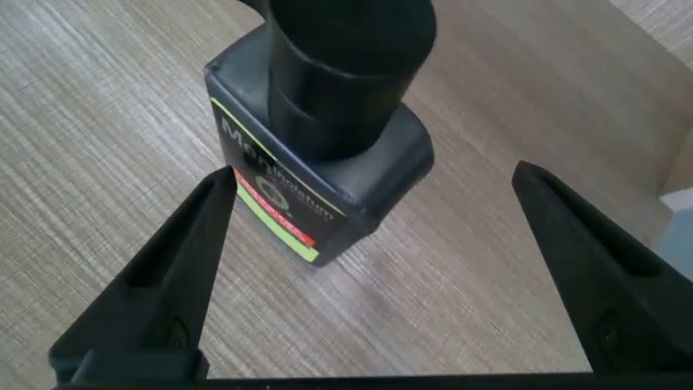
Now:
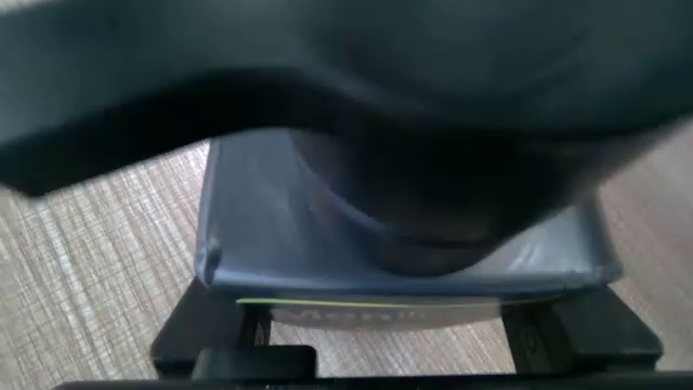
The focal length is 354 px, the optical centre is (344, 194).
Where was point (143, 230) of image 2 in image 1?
[94, 169]
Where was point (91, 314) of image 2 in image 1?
[72, 234]
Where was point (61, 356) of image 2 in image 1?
[59, 264]
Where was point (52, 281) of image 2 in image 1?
[34, 217]
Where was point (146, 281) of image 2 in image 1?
[107, 204]
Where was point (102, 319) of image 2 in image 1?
[81, 235]
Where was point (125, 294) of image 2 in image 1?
[93, 216]
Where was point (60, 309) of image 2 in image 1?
[47, 235]
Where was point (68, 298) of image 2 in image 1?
[51, 226]
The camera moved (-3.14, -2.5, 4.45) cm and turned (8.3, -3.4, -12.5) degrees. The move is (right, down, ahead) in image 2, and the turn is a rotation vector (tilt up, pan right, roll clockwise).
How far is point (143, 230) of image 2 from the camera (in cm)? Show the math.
Same point in image 1: (94, 169)
Lens distortion: small
Without the rotation = (94, 169) rotated by (-8.3, 3.4, 12.5) degrees = (132, 171)
Shift in y = 171 - 230 = -59 px
Pixels from centre = 171 - 194 = -23 px
Depth = (focal length × move down - pixels from centre × move ahead) / shift = (354 × (-2.5) - (-23) × 4.45) / (-59) = (-885 - (-102.35)) / (-59) = -782.65 / (-59) = 13.3 cm
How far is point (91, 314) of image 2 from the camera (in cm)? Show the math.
Same point in image 1: (72, 234)
Lens distortion: small
Without the rotation = (72, 234) rotated by (-8.3, 3.4, 12.5) degrees = (93, 227)
Shift in y = 227 - 314 = -87 px
Pixels from centre = 227 - 194 = 33 px
Depth = (focal length × move down - pixels from centre × move ahead) / shift = (354 × (-2.5) - 33 × 4.45) / (-87) = (-885 - 146.85) / (-87) = -1031.85 / (-87) = 11.9 cm
